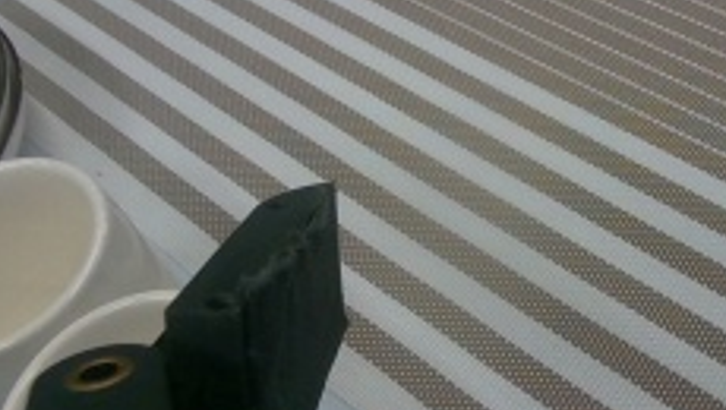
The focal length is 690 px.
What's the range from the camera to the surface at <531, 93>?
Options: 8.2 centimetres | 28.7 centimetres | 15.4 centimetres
28.7 centimetres
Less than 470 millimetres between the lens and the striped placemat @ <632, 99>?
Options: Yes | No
Yes
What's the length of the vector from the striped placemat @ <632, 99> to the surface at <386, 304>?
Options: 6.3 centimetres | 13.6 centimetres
13.6 centimetres
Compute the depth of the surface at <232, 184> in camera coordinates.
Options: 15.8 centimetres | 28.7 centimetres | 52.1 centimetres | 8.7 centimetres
28.7 centimetres
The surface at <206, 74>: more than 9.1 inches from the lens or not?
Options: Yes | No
Yes
